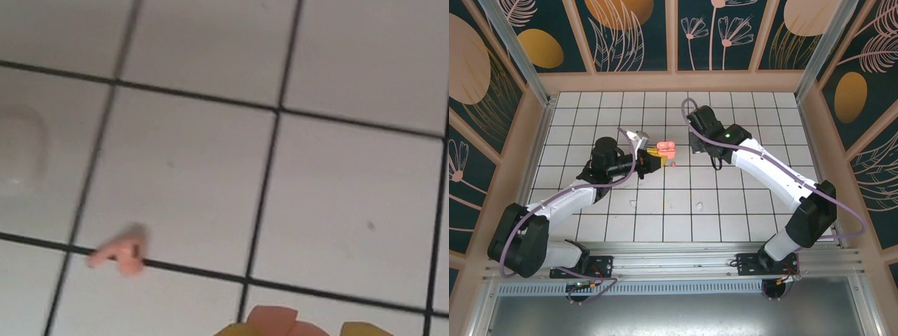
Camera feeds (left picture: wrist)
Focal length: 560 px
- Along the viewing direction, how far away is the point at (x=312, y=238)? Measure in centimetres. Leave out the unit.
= 31.1
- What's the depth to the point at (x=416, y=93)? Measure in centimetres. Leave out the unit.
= 32.5
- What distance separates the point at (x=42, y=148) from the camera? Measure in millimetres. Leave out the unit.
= 338
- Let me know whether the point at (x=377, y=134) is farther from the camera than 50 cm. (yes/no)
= no
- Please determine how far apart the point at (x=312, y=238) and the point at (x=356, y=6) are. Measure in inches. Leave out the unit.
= 5.8
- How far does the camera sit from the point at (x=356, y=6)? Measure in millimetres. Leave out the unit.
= 342
